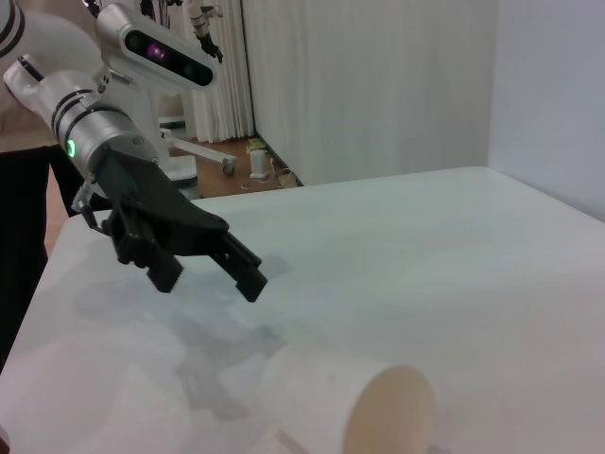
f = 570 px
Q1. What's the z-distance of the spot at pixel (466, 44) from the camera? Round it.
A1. Roughly 44 inches.

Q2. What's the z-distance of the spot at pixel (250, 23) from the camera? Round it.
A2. Roughly 118 inches.

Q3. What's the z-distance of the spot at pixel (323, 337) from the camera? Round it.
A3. Roughly 18 inches.

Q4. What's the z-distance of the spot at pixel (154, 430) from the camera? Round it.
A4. Roughly 14 inches.

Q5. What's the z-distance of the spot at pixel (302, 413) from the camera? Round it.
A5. Roughly 15 inches.

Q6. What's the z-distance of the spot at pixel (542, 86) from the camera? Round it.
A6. Roughly 27 inches.

